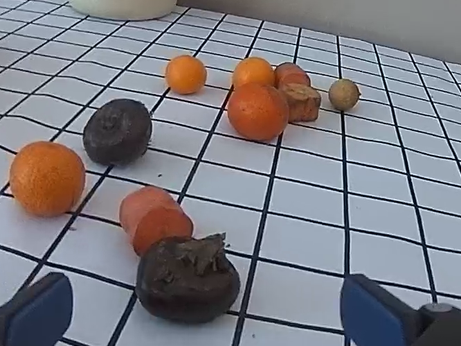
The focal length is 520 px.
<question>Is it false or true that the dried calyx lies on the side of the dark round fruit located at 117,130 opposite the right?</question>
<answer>False</answer>
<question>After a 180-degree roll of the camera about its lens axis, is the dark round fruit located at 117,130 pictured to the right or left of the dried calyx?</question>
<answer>Right</answer>
